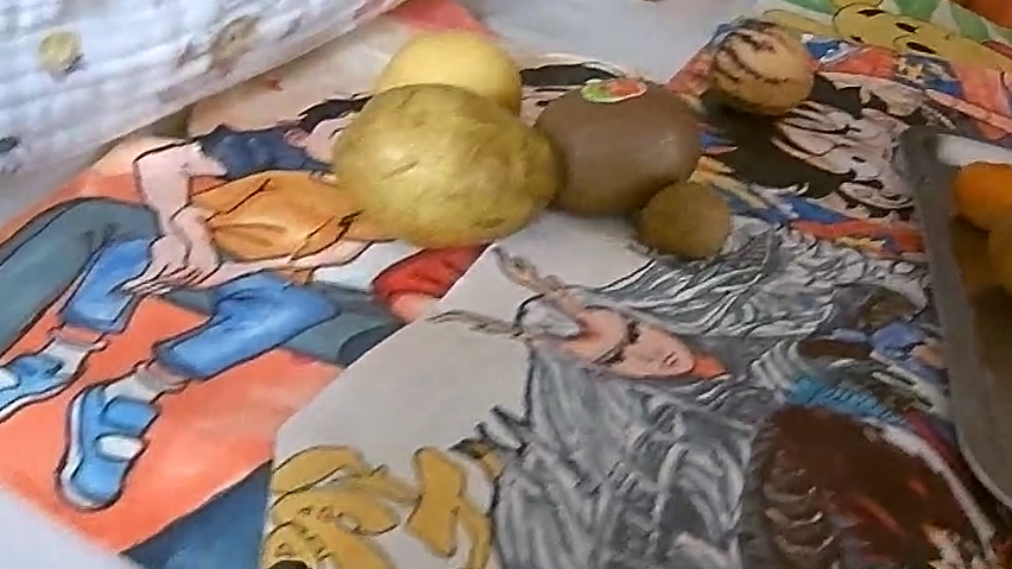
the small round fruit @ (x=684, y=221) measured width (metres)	0.03
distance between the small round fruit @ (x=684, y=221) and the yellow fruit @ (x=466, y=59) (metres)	0.10
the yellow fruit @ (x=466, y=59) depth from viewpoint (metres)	0.31
